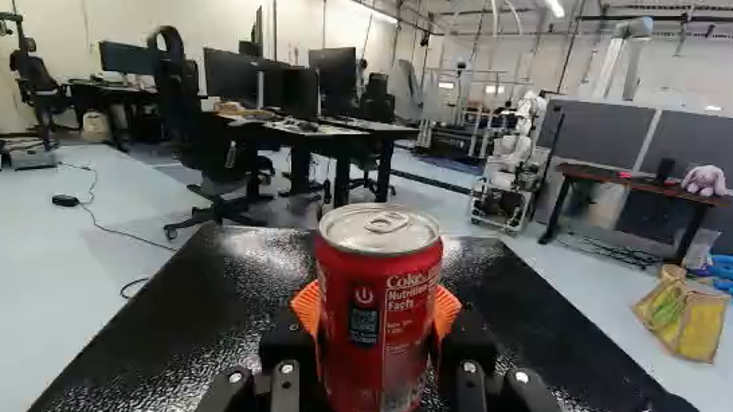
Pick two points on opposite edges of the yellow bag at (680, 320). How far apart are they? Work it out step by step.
Real size ≈ 32.1 cm
Edges: (666, 345), (698, 289)
Size in the image = √((698 - 666)² + (345 - 289)²) = 64 px
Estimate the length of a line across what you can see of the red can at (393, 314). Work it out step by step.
Real size ≈ 5.2 cm
Edges: (321, 314), (432, 314)
Size in the image = 432 - 321 = 111 px
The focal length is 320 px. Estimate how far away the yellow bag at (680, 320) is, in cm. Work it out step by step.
Distance from the camera = focal length × real size / size in the image = 320 × 32.1 / 64 = 160.5 cm
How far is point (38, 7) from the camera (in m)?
3.769
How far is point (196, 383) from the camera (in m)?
0.244
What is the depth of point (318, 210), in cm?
292.7
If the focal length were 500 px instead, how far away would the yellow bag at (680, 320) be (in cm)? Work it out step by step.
Distance from the camera = focal length × real size / size in the image = 500 × 32.1 / 64 = 250.8 cm
